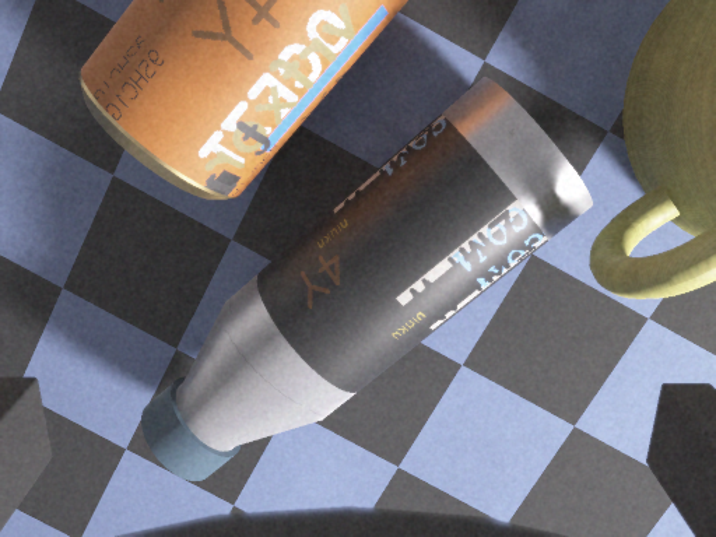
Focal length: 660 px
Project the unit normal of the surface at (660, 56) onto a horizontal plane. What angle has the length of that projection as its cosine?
~0 deg

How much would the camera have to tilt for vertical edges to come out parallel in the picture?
~77 deg

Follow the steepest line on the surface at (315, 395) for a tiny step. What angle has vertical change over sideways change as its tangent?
~31 deg

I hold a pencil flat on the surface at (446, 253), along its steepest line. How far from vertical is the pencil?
~80 deg

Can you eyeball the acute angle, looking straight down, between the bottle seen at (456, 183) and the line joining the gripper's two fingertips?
~42 deg

